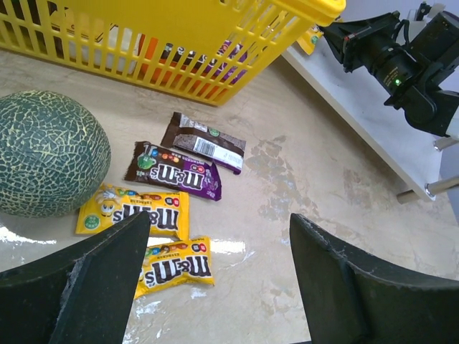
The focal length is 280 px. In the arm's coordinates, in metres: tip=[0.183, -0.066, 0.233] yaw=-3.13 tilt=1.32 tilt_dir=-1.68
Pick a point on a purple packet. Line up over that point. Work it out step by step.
Purple packet: at (155, 165)
Spot straight below the gripper: (142, 269)
Offset right in the picture ~ -0.005 m, after correcting for the viewing angle (in raw pixels, the point is right of the landing spot)
Offset up in the picture ~ 0.129 m
Picture right, in the arm's axes = (cos(yaw), sin(yaw)) = (cos(-3.13), sin(-3.13)) = (-1.000, -0.012)
Picture up, in the arm's axes = (-sin(yaw), cos(yaw)) = (0.012, -1.000)
Move = offset right * picture right + offset up * picture up = -0.005 * (-1.000, -0.012) + 0.129 * (0.012, -1.000) = (0.007, -0.129) m
Goal = tip + move = (0.183, -0.066) + (0.007, -0.129) = (0.190, -0.195) m
Length of the move = sqrt(0.007**2 + (-0.129)**2) = 0.129 m
Already lined up (within 0.02 m)? 0.129 >= 0.02, so no
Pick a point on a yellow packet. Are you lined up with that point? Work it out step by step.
Yellow packet: at (173, 264)
Spot straight below the gripper: (142, 269)
Offset right in the picture ~ 0.028 m
Offset up in the picture ~ 0.004 m
Picture right, in the arm's axes = (cos(yaw), sin(yaw)) = (cos(-3.13), sin(-3.13)) = (-1.000, -0.012)
Picture up, in the arm's axes = (-sin(yaw), cos(yaw)) = (0.012, -1.000)
Move = offset right * picture right + offset up * picture up = 0.028 * (-1.000, -0.012) + 0.004 * (0.012, -1.000) = (-0.028, -0.004) m
Goal = tip + move = (0.183, -0.066) + (-0.028, -0.004) = (0.155, -0.070) m
Length of the move = sqrt((-0.028)**2 + (-0.004)**2) = 0.028 m
Lined up (within 0.02 m)? 0.028 >= 0.02, so no
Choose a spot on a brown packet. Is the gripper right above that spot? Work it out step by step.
Brown packet: at (187, 135)
Spot straight below the gripper: (142, 269)
Offset right in the picture ~ 0.035 m
Offset up in the picture ~ 0.186 m
Picture right, in the arm's axes = (cos(yaw), sin(yaw)) = (cos(-3.13), sin(-3.13)) = (-1.000, -0.012)
Picture up, in the arm's axes = (-sin(yaw), cos(yaw)) = (0.012, -1.000)
Move = offset right * picture right + offset up * picture up = 0.035 * (-1.000, -0.012) + 0.186 * (0.012, -1.000) = (-0.033, -0.186) m
Goal = tip + move = (0.183, -0.066) + (-0.033, -0.186) = (0.150, -0.252) m
Length of the move = sqrt((-0.033)**2 + (-0.186)**2) = 0.189 m
Lined up (within 0.02 m)? 0.189 >= 0.02, so no
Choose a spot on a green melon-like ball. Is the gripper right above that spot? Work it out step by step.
Green melon-like ball: at (56, 154)
Spot straight below the gripper: (142, 269)
Offset right in the picture ~ -0.099 m
Offset up in the picture ~ 0.070 m
Picture right, in the arm's axes = (cos(yaw), sin(yaw)) = (cos(-3.13), sin(-3.13)) = (-1.000, -0.012)
Picture up, in the arm's axes = (-sin(yaw), cos(yaw)) = (0.012, -1.000)
Move = offset right * picture right + offset up * picture up = -0.099 * (-1.000, -0.012) + 0.070 * (0.012, -1.000) = (0.100, -0.069) m
Goal = tip + move = (0.183, -0.066) + (0.100, -0.069) = (0.283, -0.135) m
Length of the move = sqrt(0.100**2 + (-0.069)**2) = 0.121 m
Lined up (within 0.02 m)? 0.121 >= 0.02, so no
